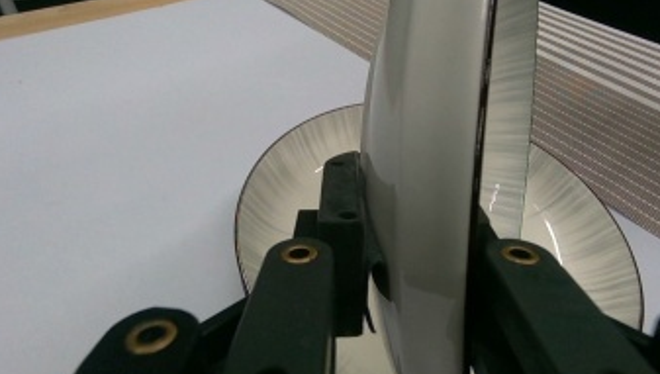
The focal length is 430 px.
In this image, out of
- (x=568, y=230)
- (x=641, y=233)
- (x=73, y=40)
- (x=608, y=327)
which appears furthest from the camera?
(x=73, y=40)

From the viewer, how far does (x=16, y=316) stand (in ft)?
0.632

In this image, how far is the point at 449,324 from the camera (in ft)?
0.234

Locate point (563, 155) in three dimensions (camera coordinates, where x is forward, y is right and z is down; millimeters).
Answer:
(299, 168, -23)

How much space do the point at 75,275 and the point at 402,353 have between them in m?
0.190

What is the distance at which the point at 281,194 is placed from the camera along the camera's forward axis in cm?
21.8

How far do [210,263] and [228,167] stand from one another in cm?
7.2

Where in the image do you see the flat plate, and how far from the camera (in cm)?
(576, 228), 21.4 cm

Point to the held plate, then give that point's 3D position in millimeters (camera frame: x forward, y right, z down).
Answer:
(427, 177), at (67, 16, -2)

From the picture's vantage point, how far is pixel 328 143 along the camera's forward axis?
244mm

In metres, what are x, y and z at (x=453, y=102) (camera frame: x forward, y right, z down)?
(0.064, 0.019, -0.013)

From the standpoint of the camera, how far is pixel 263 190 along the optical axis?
209 mm

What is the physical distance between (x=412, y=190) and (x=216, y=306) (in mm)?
160

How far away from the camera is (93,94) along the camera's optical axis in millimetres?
312

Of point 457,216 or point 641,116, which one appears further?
point 641,116

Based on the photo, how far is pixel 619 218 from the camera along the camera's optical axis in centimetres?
25.9

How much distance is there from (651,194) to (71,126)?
0.390 metres

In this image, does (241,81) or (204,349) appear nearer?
(204,349)

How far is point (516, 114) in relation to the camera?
21.1cm
